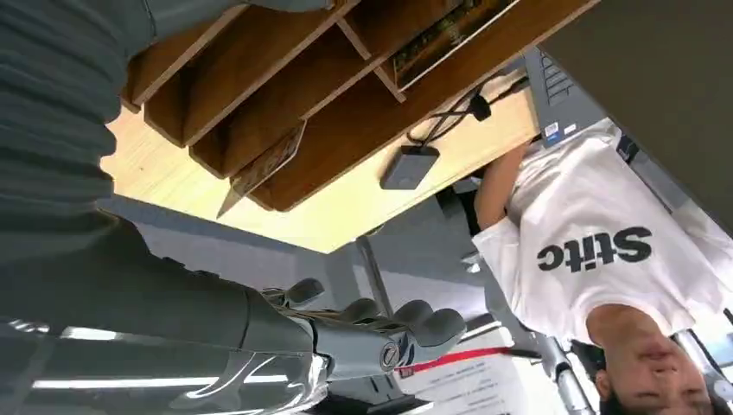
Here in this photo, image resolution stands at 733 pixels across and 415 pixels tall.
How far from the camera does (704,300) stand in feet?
2.469

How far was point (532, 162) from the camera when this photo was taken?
832 millimetres

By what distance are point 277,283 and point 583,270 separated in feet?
7.285

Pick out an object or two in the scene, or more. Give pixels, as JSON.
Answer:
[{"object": "rack", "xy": [285, 96]}]

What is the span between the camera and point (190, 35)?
0.512 ft

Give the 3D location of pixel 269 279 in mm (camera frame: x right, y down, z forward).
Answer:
(-673, 479, 2579)

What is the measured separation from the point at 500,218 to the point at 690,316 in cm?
42.1

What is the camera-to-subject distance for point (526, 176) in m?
0.847

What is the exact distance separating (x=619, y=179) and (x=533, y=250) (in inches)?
9.47

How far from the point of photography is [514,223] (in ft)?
2.814

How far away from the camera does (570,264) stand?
2.647 feet

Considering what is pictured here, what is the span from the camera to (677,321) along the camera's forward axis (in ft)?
2.472

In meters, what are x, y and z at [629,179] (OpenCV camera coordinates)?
(0.579, -0.068, 0.817)

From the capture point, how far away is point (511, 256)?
85.5 cm
